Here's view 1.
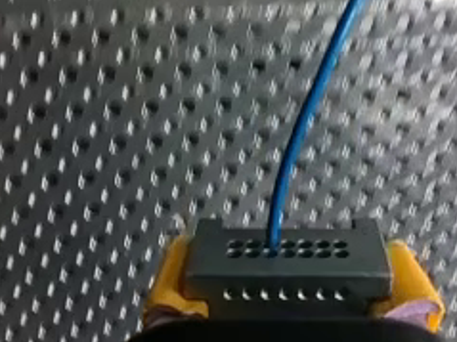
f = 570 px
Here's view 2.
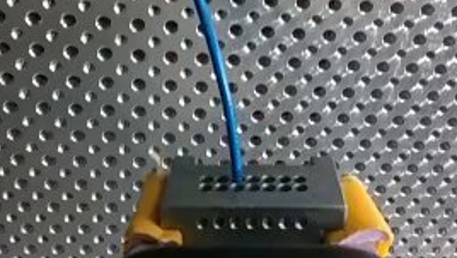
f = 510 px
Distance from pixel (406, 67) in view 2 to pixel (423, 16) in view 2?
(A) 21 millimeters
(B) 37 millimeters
B

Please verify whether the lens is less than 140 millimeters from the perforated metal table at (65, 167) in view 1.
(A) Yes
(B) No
B

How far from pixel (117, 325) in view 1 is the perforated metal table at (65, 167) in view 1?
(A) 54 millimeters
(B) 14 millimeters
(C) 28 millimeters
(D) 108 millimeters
D

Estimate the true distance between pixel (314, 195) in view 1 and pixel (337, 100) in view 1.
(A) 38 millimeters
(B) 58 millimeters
B

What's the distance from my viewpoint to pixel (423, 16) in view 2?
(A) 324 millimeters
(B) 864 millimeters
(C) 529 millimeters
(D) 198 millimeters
A

